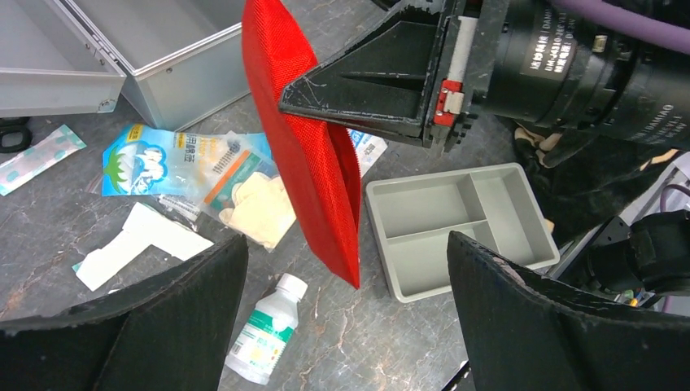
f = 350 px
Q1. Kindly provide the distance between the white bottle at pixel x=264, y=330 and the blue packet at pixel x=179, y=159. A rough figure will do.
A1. about 20cm

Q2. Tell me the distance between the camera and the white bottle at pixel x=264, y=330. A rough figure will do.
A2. about 32cm

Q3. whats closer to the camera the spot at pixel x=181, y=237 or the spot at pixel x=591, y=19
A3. the spot at pixel x=591, y=19

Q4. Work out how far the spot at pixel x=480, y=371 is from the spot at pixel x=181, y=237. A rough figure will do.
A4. about 34cm

